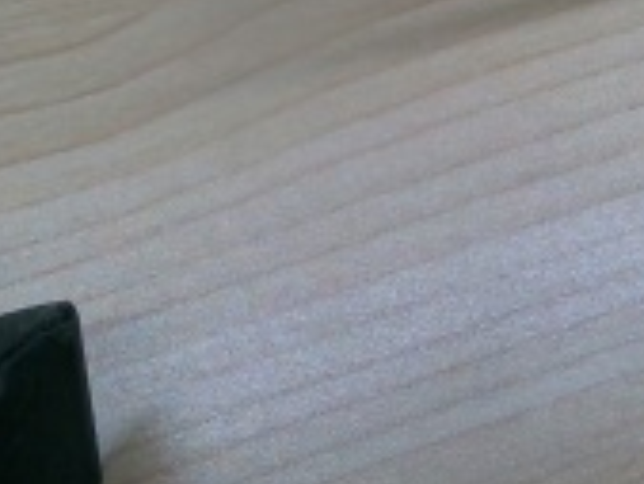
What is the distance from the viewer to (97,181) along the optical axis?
12.0 centimetres

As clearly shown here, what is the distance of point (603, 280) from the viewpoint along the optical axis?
0.10 meters

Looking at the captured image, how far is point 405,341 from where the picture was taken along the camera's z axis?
0.341ft

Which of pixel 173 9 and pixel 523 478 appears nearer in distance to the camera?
pixel 523 478

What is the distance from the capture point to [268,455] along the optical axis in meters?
0.10

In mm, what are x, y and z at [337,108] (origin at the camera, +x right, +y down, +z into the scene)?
(3, -19, 123)

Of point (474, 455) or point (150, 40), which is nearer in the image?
point (474, 455)

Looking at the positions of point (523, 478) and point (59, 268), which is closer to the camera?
point (523, 478)

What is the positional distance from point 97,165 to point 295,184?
2.8cm

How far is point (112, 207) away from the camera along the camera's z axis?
0.387ft

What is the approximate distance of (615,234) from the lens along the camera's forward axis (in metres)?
0.11

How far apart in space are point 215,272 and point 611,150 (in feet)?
0.19

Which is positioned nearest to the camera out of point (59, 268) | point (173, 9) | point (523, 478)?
point (523, 478)

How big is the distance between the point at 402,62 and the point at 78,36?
50 millimetres

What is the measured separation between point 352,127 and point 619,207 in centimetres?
3.9

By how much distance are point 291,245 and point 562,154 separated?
0.132ft

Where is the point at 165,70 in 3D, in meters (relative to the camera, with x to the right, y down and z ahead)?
(-0.023, -0.026, 0.129)

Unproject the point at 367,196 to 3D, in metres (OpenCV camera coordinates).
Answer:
(0.007, -0.006, 0.115)

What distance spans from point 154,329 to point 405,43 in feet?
0.19

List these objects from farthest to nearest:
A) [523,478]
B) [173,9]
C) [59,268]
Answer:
[173,9] > [59,268] > [523,478]

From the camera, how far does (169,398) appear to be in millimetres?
103

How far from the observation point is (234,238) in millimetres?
114

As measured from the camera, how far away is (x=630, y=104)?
0.12 meters
